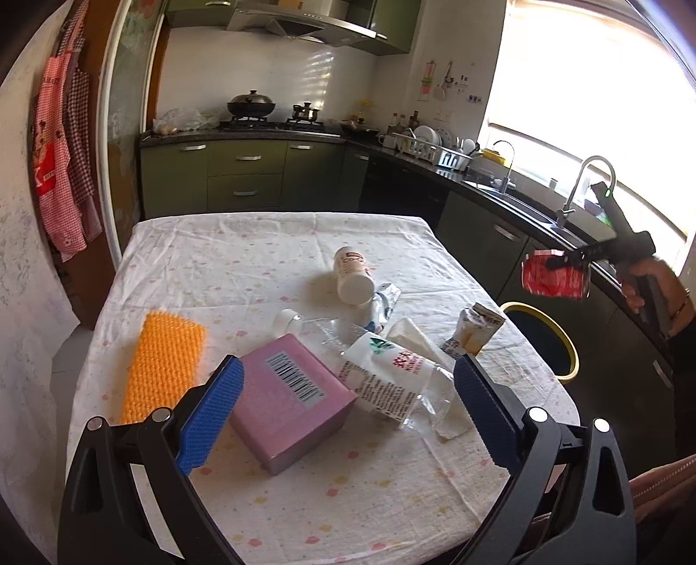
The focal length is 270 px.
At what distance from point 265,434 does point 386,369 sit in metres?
0.099

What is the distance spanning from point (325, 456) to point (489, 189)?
1.319m

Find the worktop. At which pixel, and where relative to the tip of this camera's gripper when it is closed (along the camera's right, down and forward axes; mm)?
[243,270], offset (-142, -58, 222)

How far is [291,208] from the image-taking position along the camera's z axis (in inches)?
64.46

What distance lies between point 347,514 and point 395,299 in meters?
0.259

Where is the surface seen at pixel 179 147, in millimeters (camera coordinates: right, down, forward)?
(-884, -740, 1076)

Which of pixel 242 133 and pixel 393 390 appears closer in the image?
pixel 393 390

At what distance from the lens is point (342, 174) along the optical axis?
163.2 cm

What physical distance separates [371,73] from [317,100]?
1.878ft

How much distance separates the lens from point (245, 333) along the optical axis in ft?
0.875

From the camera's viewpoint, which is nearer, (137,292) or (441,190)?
(137,292)

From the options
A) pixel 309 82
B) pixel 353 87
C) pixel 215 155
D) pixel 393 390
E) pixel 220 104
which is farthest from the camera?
pixel 353 87

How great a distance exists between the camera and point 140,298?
0.261 meters

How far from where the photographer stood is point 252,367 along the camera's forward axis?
0.181m

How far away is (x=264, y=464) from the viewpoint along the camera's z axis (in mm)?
153

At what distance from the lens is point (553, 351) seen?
47.0 centimetres

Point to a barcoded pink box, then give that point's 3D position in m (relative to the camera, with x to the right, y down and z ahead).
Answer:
(286, 400), at (-0.039, 0.076, 0.165)

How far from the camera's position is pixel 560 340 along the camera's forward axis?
1.504ft

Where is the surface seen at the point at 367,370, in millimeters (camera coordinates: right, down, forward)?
(17, 62, 191)
